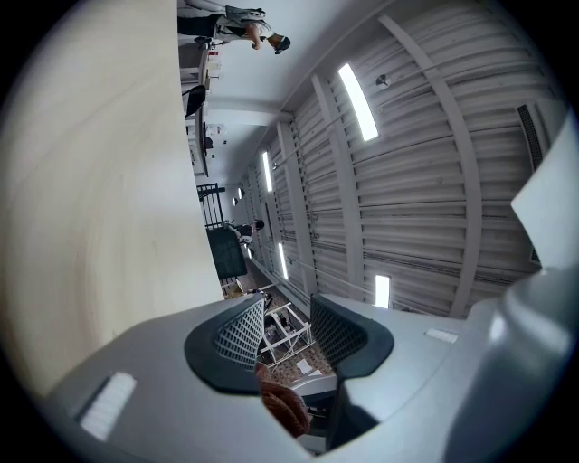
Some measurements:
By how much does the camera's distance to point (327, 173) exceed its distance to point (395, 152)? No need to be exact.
Approximately 1.3 m.
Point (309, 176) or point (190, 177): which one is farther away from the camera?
Point (309, 176).
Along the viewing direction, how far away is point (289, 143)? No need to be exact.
Approximately 3.4 m.
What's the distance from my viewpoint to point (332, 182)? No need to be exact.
Approximately 2.7 m.
